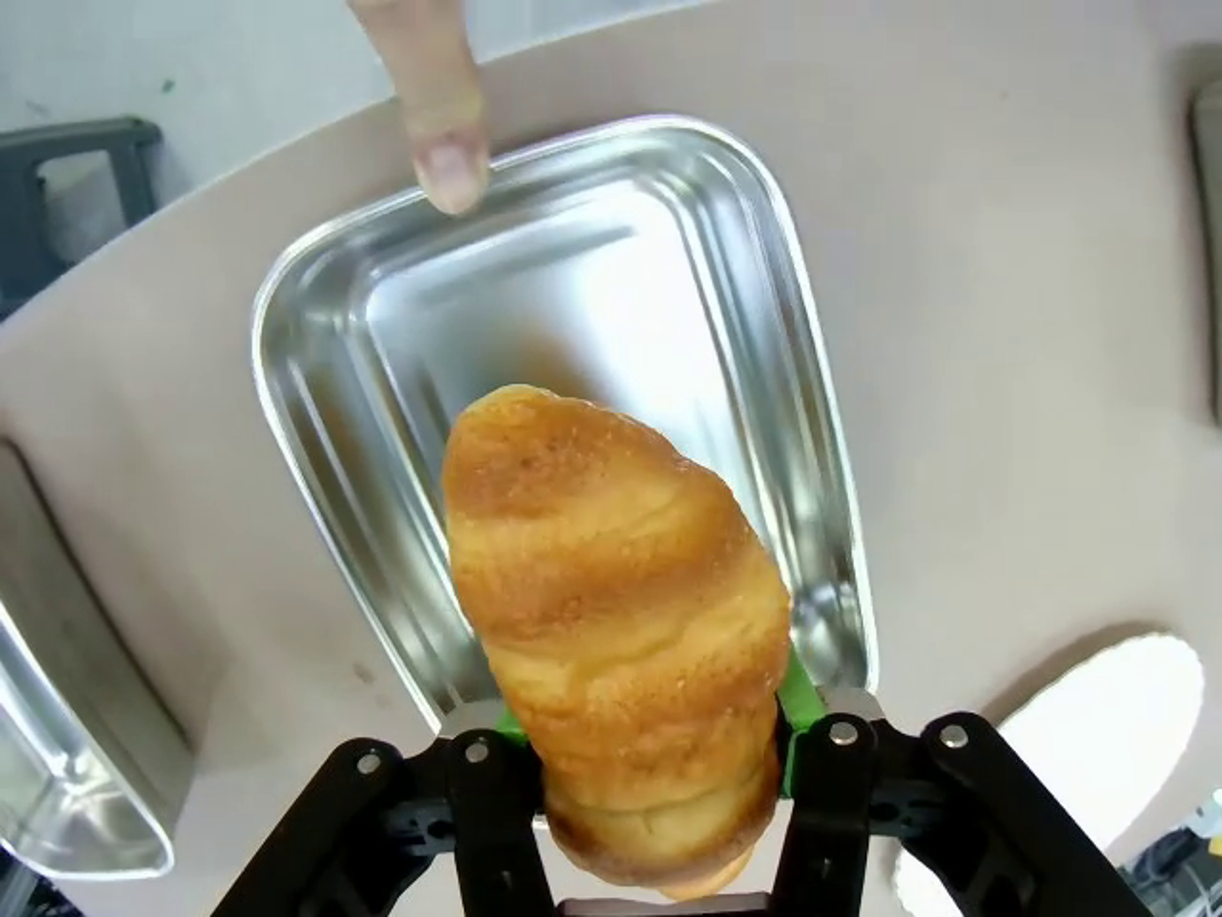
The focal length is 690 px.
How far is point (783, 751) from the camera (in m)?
0.110
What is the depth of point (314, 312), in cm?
15.9
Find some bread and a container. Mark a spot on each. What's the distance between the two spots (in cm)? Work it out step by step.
Bread: pixel (623, 631), depth ≈ 9.7 cm
Container: pixel (573, 289), depth ≈ 19.6 cm
Gap across the image ≈ 7.6 cm
Depth gap = 19.6 - 9.7 = 9.9 cm
Distance = √(gap across the image² + depth gap²) = √(7.6² + 9.9²) = 12.5 cm
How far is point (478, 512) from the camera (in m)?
0.099
